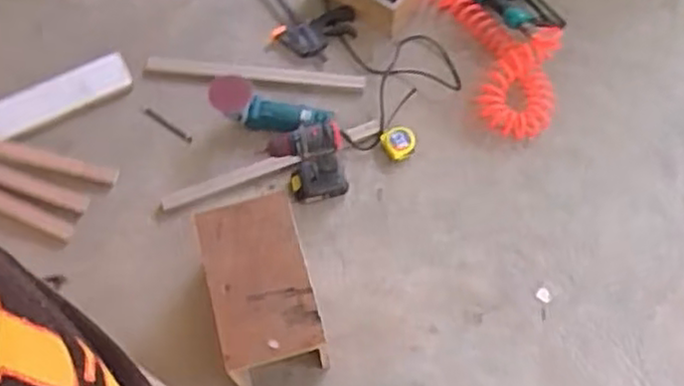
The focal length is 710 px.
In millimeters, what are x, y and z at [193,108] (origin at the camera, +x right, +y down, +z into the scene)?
(-373, -211, 1794)

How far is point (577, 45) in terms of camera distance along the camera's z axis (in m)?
1.87

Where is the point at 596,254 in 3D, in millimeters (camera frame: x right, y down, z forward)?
(556, 134, 1563)

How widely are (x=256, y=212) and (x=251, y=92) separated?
0.46 metres

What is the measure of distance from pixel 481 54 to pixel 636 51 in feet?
1.29

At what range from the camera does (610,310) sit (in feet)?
4.98

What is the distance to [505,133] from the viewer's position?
1.70 m

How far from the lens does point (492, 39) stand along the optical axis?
1.77 m

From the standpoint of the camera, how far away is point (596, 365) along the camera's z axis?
4.825 ft

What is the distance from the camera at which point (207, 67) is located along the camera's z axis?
6.078ft

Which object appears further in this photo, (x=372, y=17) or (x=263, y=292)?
(x=372, y=17)

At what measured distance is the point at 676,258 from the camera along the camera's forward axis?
5.110 feet

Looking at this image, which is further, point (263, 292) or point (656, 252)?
point (656, 252)

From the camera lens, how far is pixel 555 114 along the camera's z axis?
5.679 feet

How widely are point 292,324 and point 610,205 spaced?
2.620 feet

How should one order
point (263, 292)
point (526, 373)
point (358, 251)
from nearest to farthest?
point (263, 292)
point (526, 373)
point (358, 251)

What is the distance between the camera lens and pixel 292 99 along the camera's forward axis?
1.81 meters

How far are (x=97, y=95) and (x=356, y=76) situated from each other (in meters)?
0.68

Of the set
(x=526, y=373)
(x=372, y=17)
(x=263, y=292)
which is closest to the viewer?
(x=263, y=292)

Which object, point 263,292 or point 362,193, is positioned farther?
point 362,193

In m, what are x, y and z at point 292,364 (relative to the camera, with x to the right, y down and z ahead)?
(-0.100, 0.350, 1.458)

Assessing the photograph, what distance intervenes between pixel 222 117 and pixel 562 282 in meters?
0.89

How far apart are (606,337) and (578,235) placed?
0.23m
